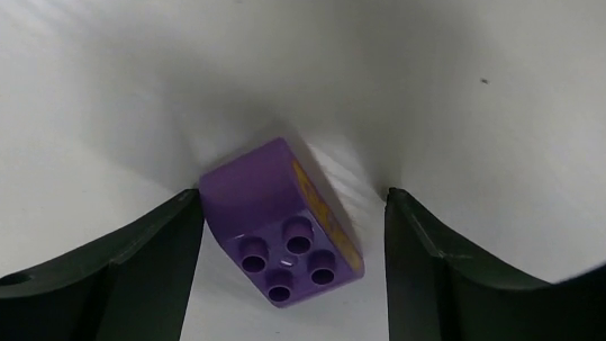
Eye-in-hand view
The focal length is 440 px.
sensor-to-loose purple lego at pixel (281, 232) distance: 0.135 meters.
